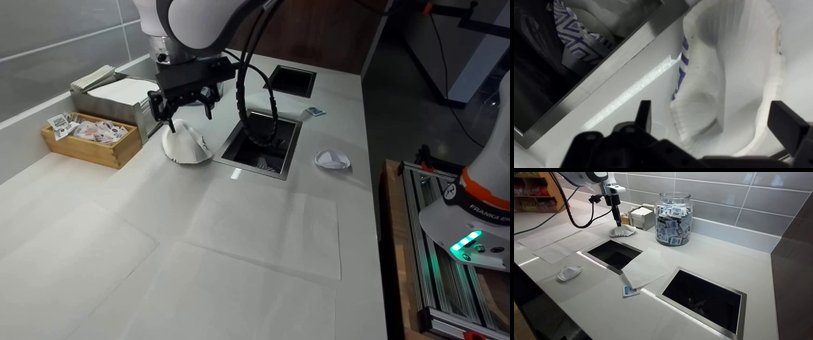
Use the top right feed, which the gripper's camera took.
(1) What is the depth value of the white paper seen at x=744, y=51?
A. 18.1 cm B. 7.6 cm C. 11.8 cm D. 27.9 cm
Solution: A. 18.1 cm
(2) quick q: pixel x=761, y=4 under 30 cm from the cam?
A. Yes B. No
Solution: A. Yes
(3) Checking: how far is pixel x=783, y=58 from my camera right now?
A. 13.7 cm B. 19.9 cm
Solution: B. 19.9 cm
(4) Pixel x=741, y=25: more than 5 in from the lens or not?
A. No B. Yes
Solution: B. Yes
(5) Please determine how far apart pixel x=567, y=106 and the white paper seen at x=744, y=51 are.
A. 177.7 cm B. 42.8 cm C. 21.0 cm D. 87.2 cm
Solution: C. 21.0 cm
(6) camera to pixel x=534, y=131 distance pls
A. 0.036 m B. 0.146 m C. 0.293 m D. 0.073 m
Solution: C. 0.293 m
